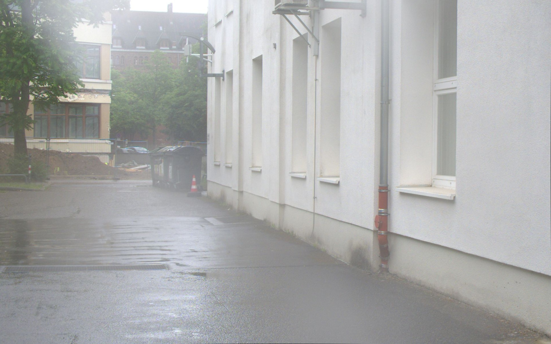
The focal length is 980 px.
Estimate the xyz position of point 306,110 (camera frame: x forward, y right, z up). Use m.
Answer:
(16.67, 0.56, 0.97)

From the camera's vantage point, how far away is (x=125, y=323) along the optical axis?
28.4 feet

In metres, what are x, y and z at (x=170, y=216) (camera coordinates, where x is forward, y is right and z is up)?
(20.88, -2.18, -1.01)

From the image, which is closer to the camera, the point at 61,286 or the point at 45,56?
the point at 61,286

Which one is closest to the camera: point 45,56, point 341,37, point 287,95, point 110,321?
point 110,321

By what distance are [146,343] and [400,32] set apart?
5.52 meters

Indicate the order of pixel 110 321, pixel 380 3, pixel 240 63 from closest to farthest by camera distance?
pixel 110 321 < pixel 380 3 < pixel 240 63

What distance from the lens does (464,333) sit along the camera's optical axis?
27.7ft

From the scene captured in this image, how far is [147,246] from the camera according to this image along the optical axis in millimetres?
15516

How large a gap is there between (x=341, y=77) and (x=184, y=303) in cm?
573

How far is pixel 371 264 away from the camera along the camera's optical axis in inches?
490

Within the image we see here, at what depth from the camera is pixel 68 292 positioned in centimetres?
1064

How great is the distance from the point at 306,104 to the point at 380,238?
5036mm

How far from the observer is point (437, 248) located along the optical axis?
10.5 meters

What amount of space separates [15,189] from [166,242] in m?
15.9

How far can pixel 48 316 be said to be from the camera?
884 centimetres

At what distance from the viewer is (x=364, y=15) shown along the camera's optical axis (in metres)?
12.8

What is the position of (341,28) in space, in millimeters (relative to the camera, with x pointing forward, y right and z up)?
(14660, 1006, 2070)

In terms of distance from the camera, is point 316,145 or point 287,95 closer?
point 316,145

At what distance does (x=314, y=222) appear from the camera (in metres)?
15.6

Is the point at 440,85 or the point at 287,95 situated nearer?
the point at 440,85

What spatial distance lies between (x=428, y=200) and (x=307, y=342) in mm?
3261

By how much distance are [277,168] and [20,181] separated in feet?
56.6
